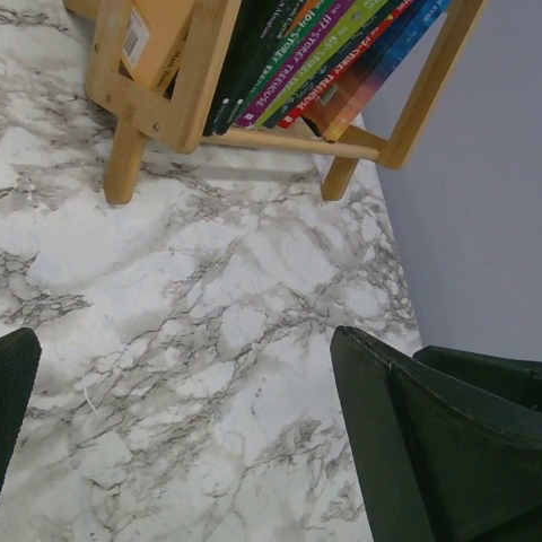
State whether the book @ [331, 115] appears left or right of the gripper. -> right
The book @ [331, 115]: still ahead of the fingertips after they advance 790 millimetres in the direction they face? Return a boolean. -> False
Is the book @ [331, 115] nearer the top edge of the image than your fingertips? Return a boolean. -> True
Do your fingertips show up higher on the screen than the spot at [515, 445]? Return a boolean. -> True
